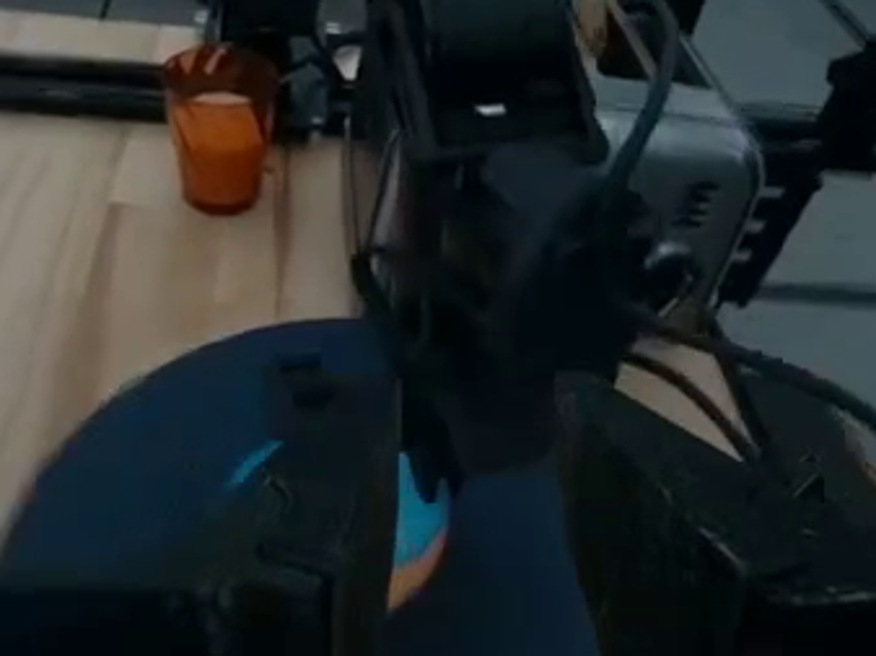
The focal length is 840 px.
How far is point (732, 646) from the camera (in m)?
0.063
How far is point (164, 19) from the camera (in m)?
2.682
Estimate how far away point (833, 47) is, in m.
3.141
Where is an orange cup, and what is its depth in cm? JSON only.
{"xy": [216, 73], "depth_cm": 67.5}
